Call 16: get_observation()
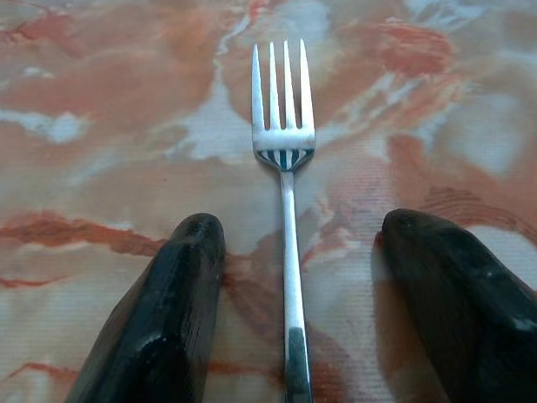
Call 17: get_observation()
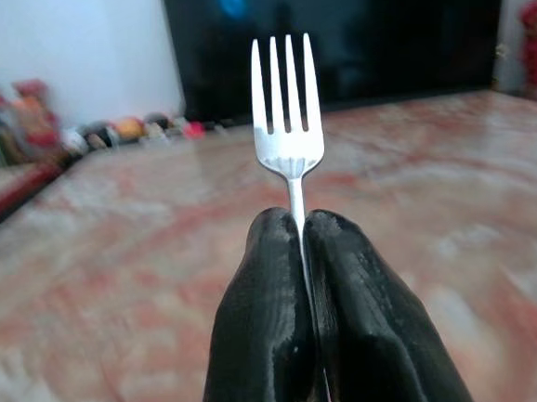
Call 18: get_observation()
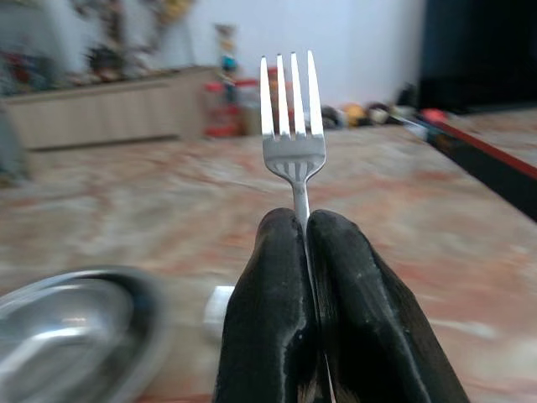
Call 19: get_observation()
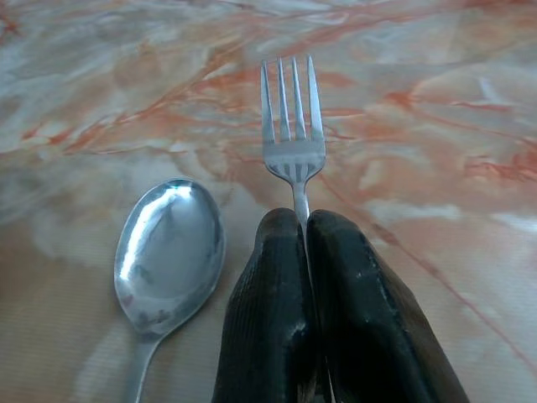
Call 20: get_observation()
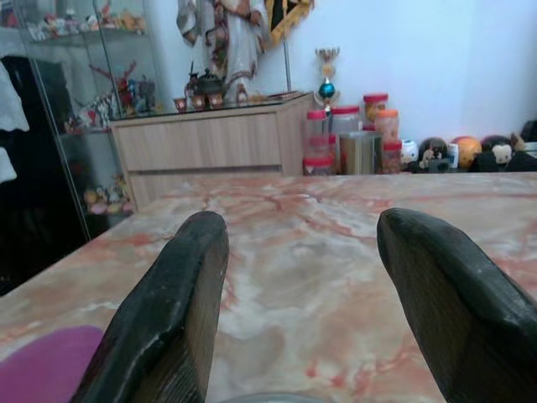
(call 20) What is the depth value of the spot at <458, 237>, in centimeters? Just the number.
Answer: 7.5
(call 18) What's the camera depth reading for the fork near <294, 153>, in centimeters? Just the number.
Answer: 12.6
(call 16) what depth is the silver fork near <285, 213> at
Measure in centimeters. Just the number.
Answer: 11.3
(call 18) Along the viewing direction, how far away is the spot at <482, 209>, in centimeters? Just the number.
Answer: 44.2
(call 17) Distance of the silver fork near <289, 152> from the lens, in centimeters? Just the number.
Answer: 12.5
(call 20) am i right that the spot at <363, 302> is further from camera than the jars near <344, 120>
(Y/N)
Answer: N
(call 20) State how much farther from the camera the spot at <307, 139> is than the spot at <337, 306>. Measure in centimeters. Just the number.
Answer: 86.2
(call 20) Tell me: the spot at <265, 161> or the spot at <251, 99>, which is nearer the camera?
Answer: spot at <265, 161>
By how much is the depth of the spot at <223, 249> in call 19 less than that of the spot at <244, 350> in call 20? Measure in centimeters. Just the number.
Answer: 18.5
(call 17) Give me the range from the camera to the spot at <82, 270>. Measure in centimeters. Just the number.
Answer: 38.5
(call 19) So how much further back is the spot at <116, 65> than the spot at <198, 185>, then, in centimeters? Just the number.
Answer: 12.4
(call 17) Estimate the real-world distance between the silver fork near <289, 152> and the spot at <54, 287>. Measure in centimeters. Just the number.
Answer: 34.0
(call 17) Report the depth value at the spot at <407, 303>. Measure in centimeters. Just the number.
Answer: 6.4
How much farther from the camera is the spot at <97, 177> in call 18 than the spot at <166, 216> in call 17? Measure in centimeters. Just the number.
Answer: 31.5
